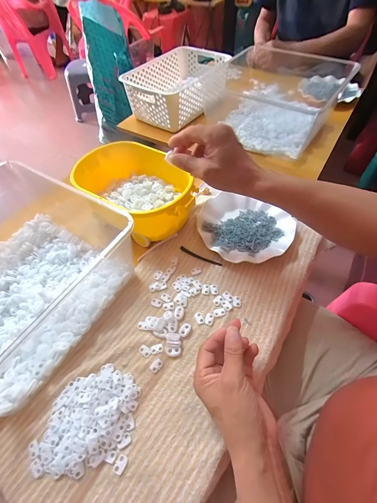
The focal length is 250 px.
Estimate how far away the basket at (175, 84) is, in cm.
76.9
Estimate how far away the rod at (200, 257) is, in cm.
46.6
